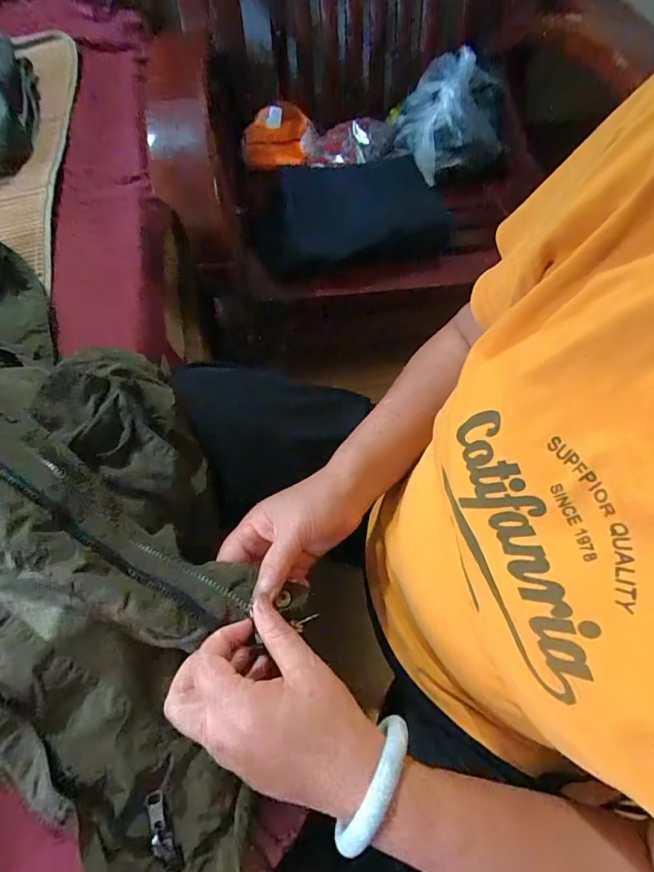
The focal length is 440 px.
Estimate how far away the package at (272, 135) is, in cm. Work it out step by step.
Edges: (275, 104), (275, 168)
True size ≈ 12.7 cm
Size in pixels = 168 − 104 = 64 px
Distance from the camera = focal length × true size / size in pixels = 440 × 12.7 / 64 = 87.3 cm
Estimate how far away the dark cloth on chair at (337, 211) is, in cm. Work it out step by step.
Edges: (248, 232), (451, 213)
True size ≈ 36.2 cm
Size in pixels = √((451 − 248)² + (232 − 213)²) = 204 px
Distance from the camera = focal length × true size / size in pixels = 440 × 36.2 / 204 = 78.1 cm
